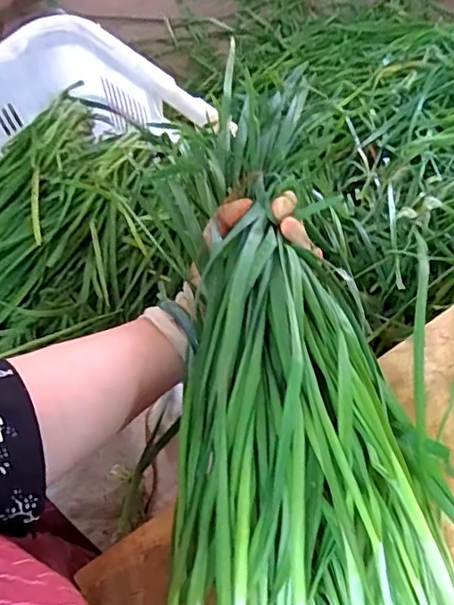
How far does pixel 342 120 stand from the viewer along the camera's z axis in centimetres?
91.5

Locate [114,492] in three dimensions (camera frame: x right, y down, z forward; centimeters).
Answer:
(-9.2, 16.0, 42.6)

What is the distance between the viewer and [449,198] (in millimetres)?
683

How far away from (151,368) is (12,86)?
2.016 feet

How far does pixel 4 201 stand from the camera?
0.819 m

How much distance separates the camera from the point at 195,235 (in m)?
0.444

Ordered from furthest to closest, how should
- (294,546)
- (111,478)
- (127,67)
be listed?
(127,67) > (111,478) > (294,546)

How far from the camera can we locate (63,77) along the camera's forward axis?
2.856 feet

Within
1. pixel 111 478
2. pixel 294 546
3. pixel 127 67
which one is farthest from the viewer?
pixel 127 67

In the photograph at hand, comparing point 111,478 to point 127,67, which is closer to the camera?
point 111,478

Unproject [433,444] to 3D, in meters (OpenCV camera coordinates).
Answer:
(0.128, 0.089, 0.305)

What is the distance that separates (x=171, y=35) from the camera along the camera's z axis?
142.7cm

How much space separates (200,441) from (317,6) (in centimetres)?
138.1

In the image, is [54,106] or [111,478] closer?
[111,478]

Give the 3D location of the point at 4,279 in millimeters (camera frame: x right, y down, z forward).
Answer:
(-288, -16, 752)

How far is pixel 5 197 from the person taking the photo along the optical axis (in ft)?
2.706

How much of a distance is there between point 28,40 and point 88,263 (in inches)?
12.18

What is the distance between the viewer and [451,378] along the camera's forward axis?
394 millimetres

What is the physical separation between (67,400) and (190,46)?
1.210 metres

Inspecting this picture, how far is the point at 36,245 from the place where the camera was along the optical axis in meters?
0.776

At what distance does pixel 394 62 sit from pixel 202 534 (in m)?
0.923

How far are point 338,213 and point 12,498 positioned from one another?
57.7cm
